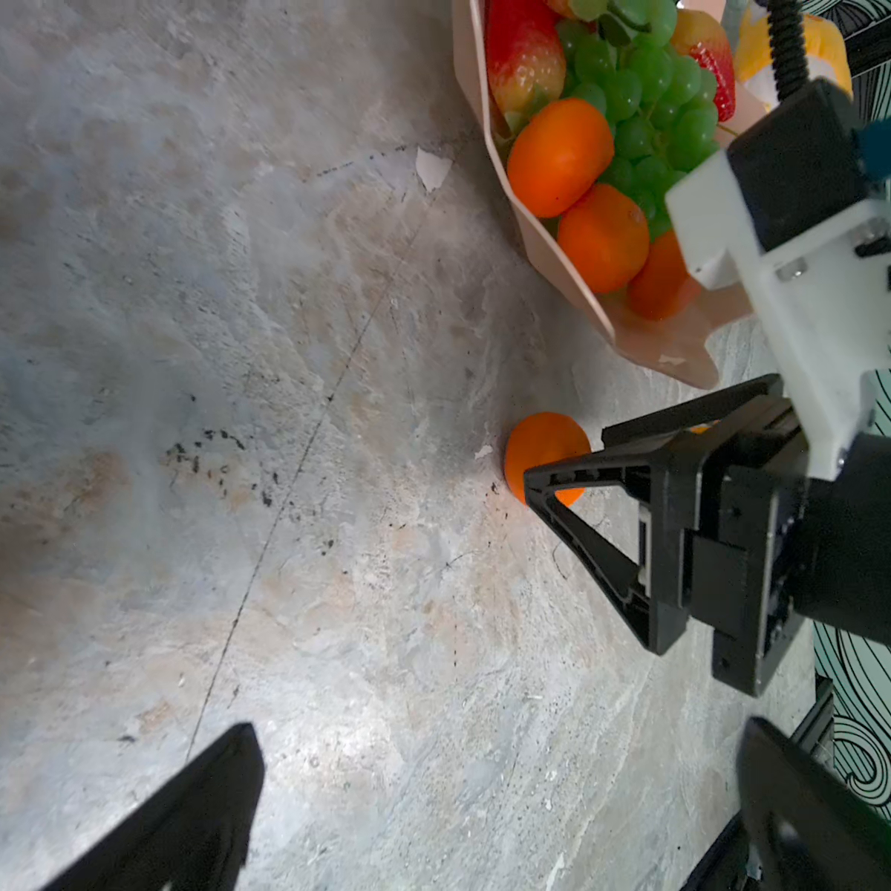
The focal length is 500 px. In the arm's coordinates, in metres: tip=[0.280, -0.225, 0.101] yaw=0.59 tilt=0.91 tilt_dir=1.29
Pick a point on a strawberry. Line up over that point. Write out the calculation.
Strawberry: at (698, 38)
Going straight down, the gripper lands at: (289, 644)
Gap right in the picture ≈ 0.172 m
Gap up in the picture ≈ 0.259 m
Picture right, in the arm's axes = (cos(yaw), sin(yaw)) = (cos(0.59), sin(0.59)) = (0.831, 0.556)
Picture up, in the arm's axes = (-sin(yaw), cos(yaw)) = (-0.556, 0.831)
Move = gap right · picture right + gap up · picture up = 0.172 · (0.831, 0.556) + 0.259 · (-0.556, 0.831) = (-0.001, 0.311) m
New position = tip + move = (0.280, -0.225) + (-0.001, 0.311) = (0.279, 0.086) m
Distance to move = √((-0.001)² + 0.311²) = 0.311 m
Lined up before the move (within 0.02 m)? 0.311 ≥ 0.02, so no
